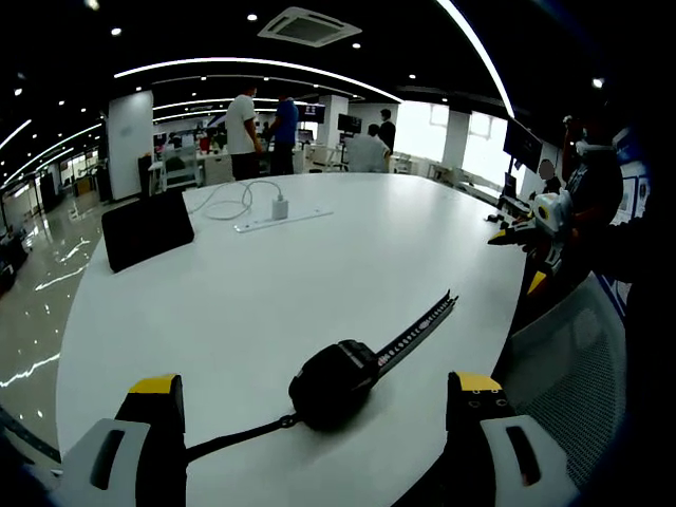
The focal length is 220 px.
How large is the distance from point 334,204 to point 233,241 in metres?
0.389

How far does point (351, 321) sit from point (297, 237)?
271 millimetres

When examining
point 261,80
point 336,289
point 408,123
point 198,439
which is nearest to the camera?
point 198,439

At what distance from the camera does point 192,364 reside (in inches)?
8.69

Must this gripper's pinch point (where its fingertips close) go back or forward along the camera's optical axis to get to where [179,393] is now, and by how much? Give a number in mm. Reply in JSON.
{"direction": "back", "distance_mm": 40}

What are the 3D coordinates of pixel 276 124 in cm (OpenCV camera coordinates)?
(-61.0, -171.8, 227.2)

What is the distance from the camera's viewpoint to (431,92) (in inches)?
145.38

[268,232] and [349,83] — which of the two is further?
[349,83]

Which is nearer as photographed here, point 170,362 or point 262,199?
point 170,362

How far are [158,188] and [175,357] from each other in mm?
3206

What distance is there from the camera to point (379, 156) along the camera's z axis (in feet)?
5.805

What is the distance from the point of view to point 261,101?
5.183 m

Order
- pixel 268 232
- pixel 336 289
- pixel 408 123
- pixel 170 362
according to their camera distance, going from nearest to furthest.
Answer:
pixel 170 362 < pixel 336 289 < pixel 268 232 < pixel 408 123

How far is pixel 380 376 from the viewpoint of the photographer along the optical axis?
238 millimetres

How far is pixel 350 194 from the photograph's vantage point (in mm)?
872

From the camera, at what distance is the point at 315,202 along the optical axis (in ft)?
2.473

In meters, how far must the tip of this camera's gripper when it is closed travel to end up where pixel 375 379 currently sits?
0.099

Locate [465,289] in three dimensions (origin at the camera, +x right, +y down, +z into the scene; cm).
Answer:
(28.6, 4.8, 39.9)

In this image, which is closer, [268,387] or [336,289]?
[268,387]

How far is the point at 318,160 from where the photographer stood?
4831 millimetres

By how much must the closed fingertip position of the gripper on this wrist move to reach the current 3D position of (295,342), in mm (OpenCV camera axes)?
(-44, 39, 159)

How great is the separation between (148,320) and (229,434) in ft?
0.722

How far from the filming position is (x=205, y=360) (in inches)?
9.05

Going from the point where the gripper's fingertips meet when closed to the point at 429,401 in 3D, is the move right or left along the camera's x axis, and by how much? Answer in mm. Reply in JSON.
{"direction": "right", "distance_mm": 117}

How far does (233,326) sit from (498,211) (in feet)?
5.350

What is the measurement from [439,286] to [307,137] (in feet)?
12.488

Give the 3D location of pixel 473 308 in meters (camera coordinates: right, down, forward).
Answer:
(0.275, 0.079, 0.351)
